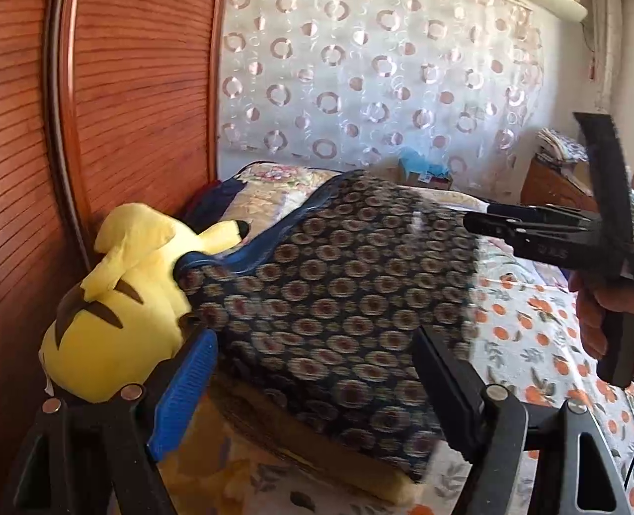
Operator: Compute the norm of the vector from the spot at pixel (377, 41) to the wooden cabinet at pixel (555, 182). I need it in m. Digits only.
Robot: 1.46
Operator: Guess how far the yellow plush toy at pixel (118, 311) is from the lens. I need it in m. Digits only.
Robot: 0.33
Operator: For this image, determine the depth of the blue hem at pixel (257, 254). I need it in m. Digits only.
Robot: 0.20
Operator: Find the depth of the wooden cabinet at pixel (555, 182). I need it in m. Digits only.
Robot: 1.53
Operator: Next: the patterned curtain at pixel (371, 63) or the orange-print sheet at pixel (540, 331), which is closer to the camera?
Robot: orange-print sheet
Operator: The spot at pixel (414, 37) and the spot at pixel (383, 361): which one is nearer to the camera?
Robot: spot at pixel (383, 361)
Operator: Work out which of the spot at pixel (531, 86) and the spot at pixel (513, 183) is closer to the camera.
Robot: spot at pixel (531, 86)
